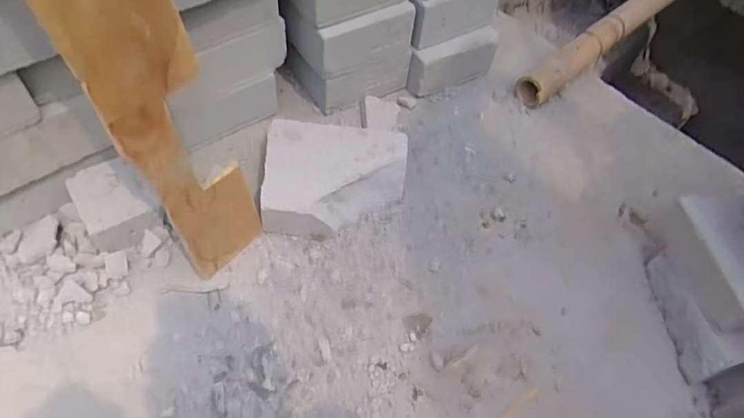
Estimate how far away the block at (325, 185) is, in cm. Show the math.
Edges: (263, 178), (404, 178)
True span: about 24.9 cm
Apparent span = 404 - 263 = 141 px
Focal length: about 520 px
Distance from the camera = focal length * true span / apparent span = 520 * 24.9 / 141 = 91.8 cm
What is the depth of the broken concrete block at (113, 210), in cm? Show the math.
Edges: (97, 164), (136, 244)
True span: about 14.5 cm
Apparent span = sqrt((136 - 97)^2 + (244 - 164)^2) = 89 px
Distance from the camera = focal length * true span / apparent span = 520 * 14.5 / 89 = 84.7 cm
